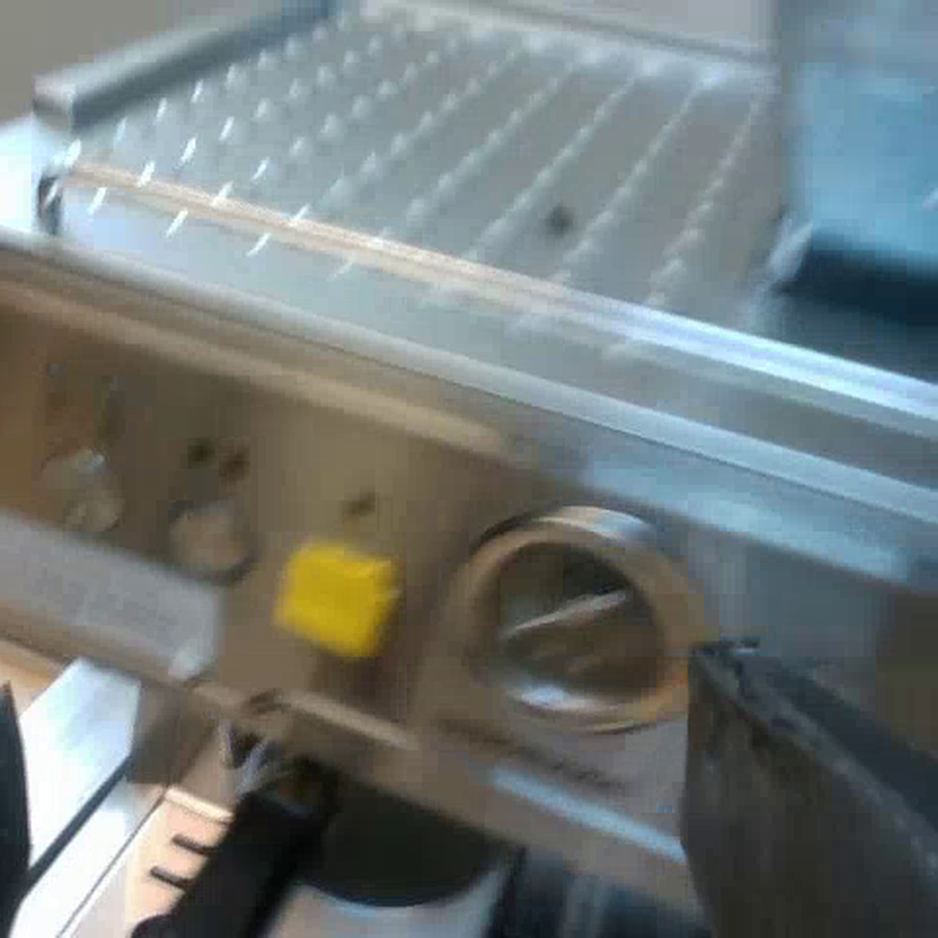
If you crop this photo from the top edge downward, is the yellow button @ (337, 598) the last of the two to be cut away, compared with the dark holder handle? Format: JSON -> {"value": "no"}
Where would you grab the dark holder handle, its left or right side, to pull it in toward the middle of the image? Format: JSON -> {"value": "right"}
